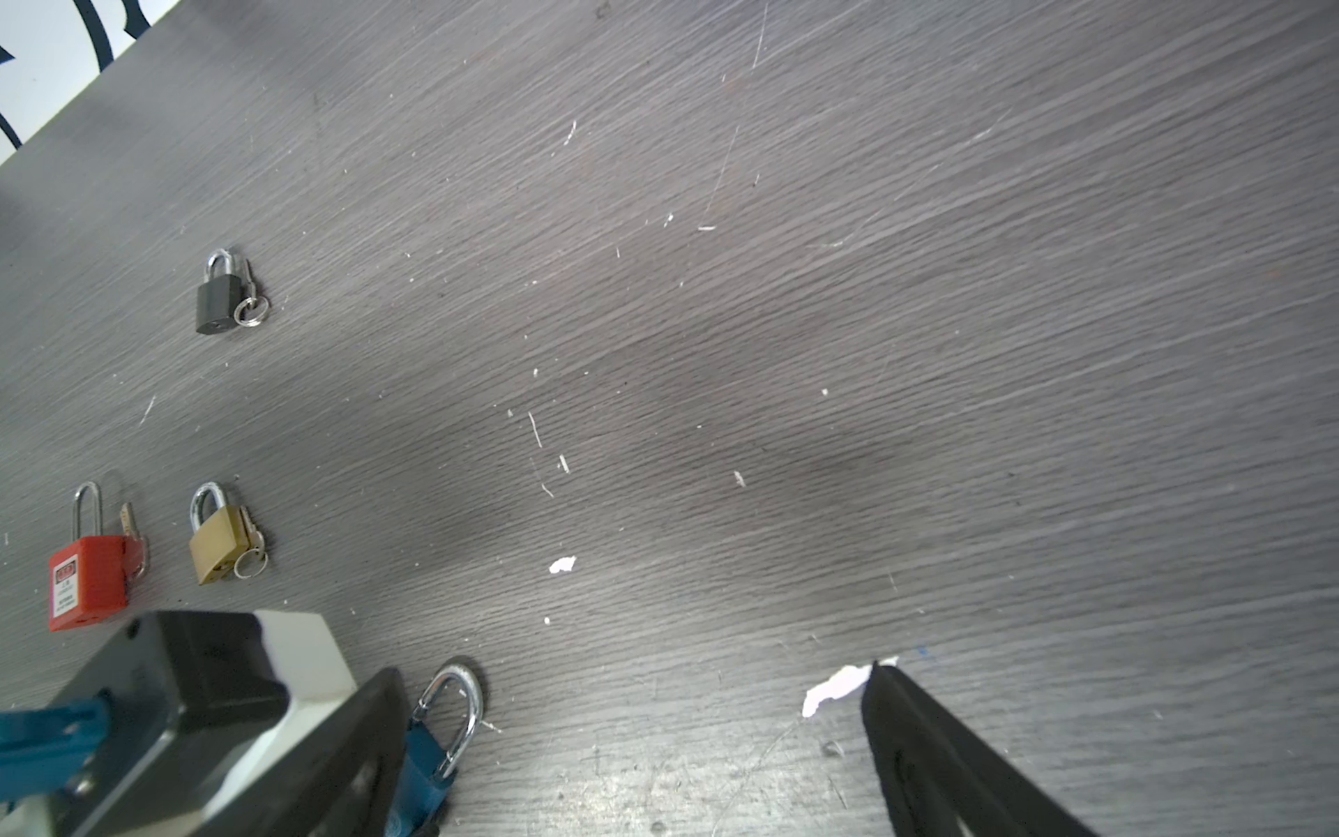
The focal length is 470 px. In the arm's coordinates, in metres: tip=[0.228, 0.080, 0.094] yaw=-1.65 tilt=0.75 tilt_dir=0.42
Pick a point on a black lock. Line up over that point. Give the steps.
Black lock: at (217, 307)
Where the gripper would land: (729, 609)
Error right in the picture ≈ -0.311 m
Error up in the picture ≈ 0.152 m
Picture right, in the arm's axes = (cos(yaw), sin(yaw)) = (cos(-1.65), sin(-1.65)) = (-0.079, -0.997)
Picture up, in the arm's axes = (-sin(yaw), cos(yaw)) = (0.997, -0.079)
Move = error right × picture right + error up × picture up = -0.311 × (-0.079, -0.997) + 0.152 × (0.997, -0.079) = (0.176, 0.298) m
Target = tip + move = (0.228, 0.080) + (0.176, 0.298) = (0.404, 0.378) m
Distance to move = √(0.176² + 0.298²) = 0.346 m
Lined up already (within 0.02 m)? 0.346 ≥ 0.02, so no
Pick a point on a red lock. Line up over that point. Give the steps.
Red lock: at (91, 579)
Where the gripper would land: (729, 609)
Error right in the picture ≈ -0.390 m
Error up in the picture ≈ -0.005 m (as if seen from straight overhead; perspective puts the point's pixel above the landing spot)
Picture right, in the arm's axes = (cos(yaw), sin(yaw)) = (cos(-1.65), sin(-1.65)) = (-0.079, -0.997)
Picture up, in the arm's axes = (-sin(yaw), cos(yaw)) = (0.997, -0.079)
Move = error right × picture right + error up × picture up = -0.390 × (-0.079, -0.997) + (-0.005) × (0.997, -0.079) = (0.026, 0.389) m
Target = tip + move = (0.228, 0.080) + (0.026, 0.389) = (0.254, 0.469) m
Distance to move = √(0.026² + 0.389²) = 0.390 m
Lined up already (within 0.02 m)? 0.390 ≥ 0.02, so no
